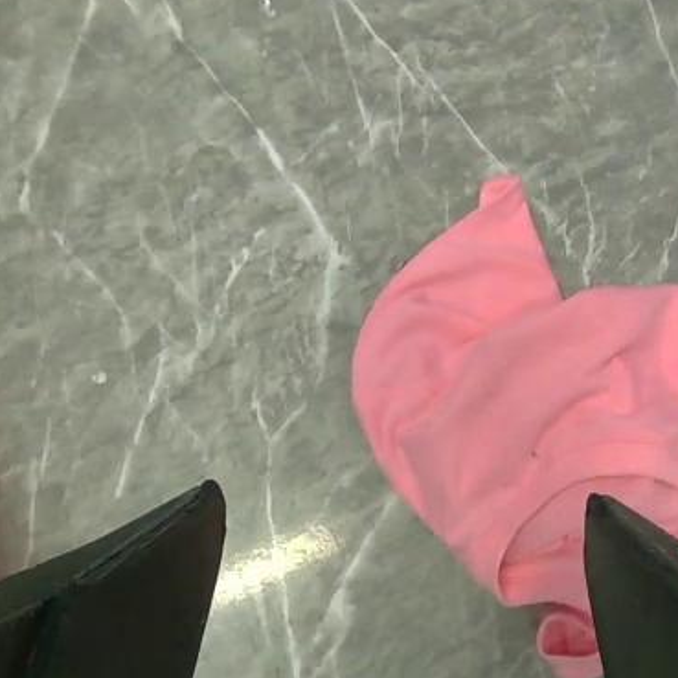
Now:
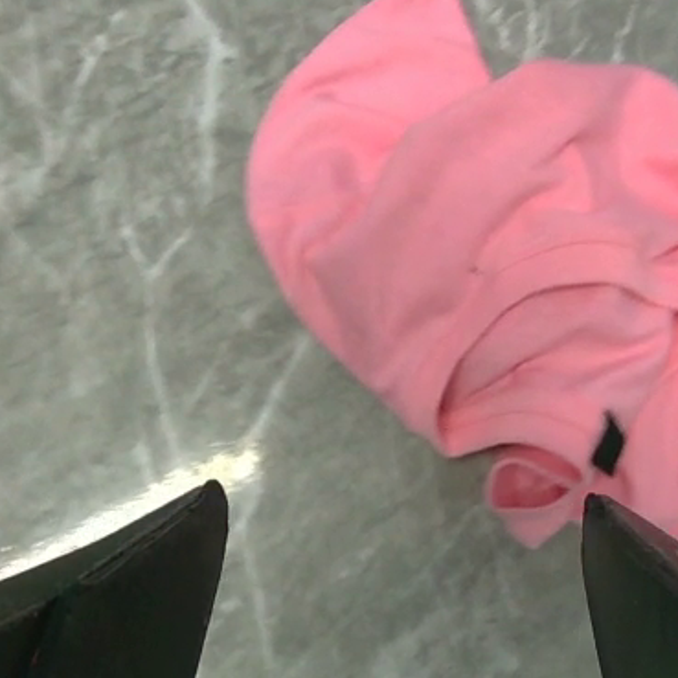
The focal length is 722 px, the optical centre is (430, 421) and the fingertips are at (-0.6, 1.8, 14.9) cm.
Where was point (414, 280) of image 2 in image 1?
[484, 458]
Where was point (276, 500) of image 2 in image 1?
[362, 633]
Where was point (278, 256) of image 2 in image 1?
[374, 428]
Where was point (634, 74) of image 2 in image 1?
[673, 292]
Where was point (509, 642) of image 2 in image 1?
out of view
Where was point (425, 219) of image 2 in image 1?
[495, 411]
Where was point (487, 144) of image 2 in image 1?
[548, 355]
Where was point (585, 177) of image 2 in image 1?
[628, 384]
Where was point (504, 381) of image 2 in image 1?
[555, 547]
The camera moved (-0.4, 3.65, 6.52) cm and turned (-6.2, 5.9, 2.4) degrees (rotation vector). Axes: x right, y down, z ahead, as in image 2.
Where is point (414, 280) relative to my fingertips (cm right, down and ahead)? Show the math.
In image 1: (484, 458)
Lens distortion: small
With the camera's turn undone = (484, 458) rotated by (6.2, -5.9, -2.4) degrees = (409, 379)
Shift in y = 379 - 280 = 99 px
Pixels from centre = 379 - 421 = -42 px
Depth = (focal length × move down - pixels from centre × move ahead) / shift = (722 × 3.65 - (-42) × 6.52) / 99 = (2635.3 - (-273.84)) / 99 = 2909.14 / 99 = 29.4 cm
Right of the camera = (x - centre x) × depth / focal length = (414 - 430) × 29.4 / 722 = -0.7 cm
Down from the camera = (y - centre y) × depth / focal length = (280 - 421) × 29.4 / 722 = -5.7 cm
Offset = (right, down, depth) - fingertips = (-0.7, -5.7, 29.4) - (-0.6, 1.8, 14.9) = (-0.1, -7.5, 14.5) cm
Is that point where the fingertips would close? no
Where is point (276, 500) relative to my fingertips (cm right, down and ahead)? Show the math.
In image 1: (362, 633)
Lens distortion: small
With the camera's turn undone = (362, 633) rotated by (6.2, -5.9, -2.4) degrees = (296, 557)
Shift in y = 557 - 500 = 57 px
Pixels from centre = 557 - 421 = 136 px
Depth = (focal length × move down - pixels from centre × move ahead) / shift = (722 × 3.65 - 136 × 6.52) / 57 = (2635.3 - 886.72) / 57 = 1748.58 / 57 = 30.7 cm
Right of the camera = (x - centre x) × depth / focal length = (276 - 430) × 30.7 / 722 = -6.5 cm
Down from the camera = (y - centre y) × depth / focal length = (500 - 421) × 30.7 / 722 = 3.4 cm
Offset = (right, down, depth) - fingertips = (-6.5, 3.4, 30.7) - (-0.6, 1.8, 14.9) = (-5.9, 1.6, 15.8) cm
Is that point where the fingertips would close? no
